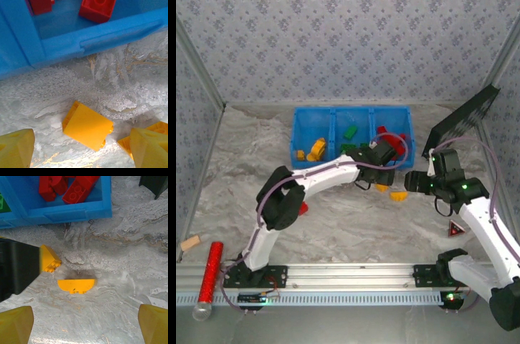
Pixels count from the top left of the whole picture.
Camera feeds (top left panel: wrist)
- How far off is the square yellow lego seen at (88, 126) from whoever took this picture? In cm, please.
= 12.7
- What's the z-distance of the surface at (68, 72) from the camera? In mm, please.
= 156
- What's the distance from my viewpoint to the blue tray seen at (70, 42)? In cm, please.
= 10.0
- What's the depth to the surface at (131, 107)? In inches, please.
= 6.7
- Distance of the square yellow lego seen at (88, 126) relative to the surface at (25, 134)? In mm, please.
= 62
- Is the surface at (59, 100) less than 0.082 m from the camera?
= No
